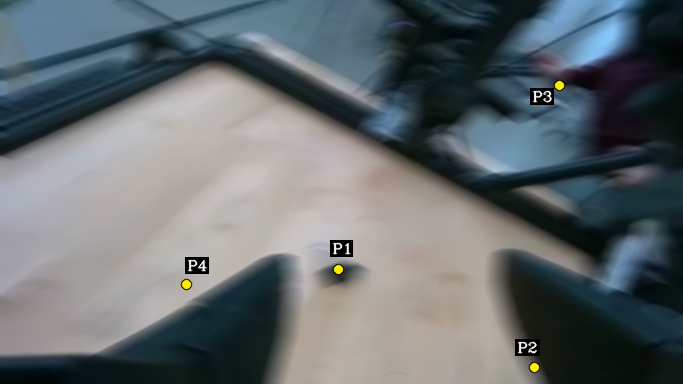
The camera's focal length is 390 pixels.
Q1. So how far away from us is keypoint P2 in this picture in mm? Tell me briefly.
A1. 87 mm.

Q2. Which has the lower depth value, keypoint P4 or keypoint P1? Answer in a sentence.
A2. Keypoint P4 is the nearer one.

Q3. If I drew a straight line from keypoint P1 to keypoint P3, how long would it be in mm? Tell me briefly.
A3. Around 1187 mm.

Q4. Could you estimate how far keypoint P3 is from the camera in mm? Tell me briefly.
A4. 1257 mm from the camera.

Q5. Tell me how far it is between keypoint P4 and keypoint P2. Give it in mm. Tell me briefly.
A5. Around 315 mm, point to point.

